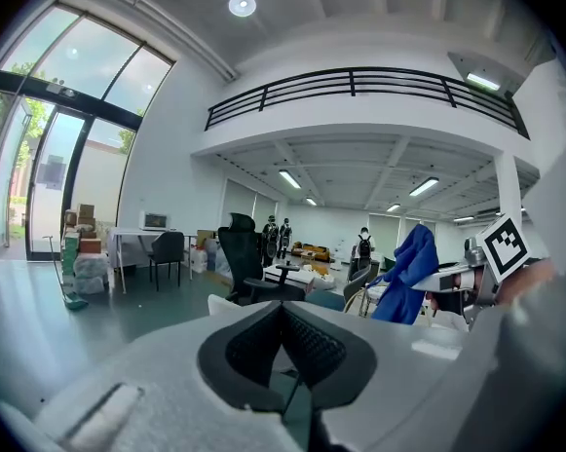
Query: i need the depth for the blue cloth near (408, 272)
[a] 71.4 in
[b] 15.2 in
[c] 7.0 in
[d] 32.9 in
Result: c
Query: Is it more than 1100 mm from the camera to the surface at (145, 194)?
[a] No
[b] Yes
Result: b
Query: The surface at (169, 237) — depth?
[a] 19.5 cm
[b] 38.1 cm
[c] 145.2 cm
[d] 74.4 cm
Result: c
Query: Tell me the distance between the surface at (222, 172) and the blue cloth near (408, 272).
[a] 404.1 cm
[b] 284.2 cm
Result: a
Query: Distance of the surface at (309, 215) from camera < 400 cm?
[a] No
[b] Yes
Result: a
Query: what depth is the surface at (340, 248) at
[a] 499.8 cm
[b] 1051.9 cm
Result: a
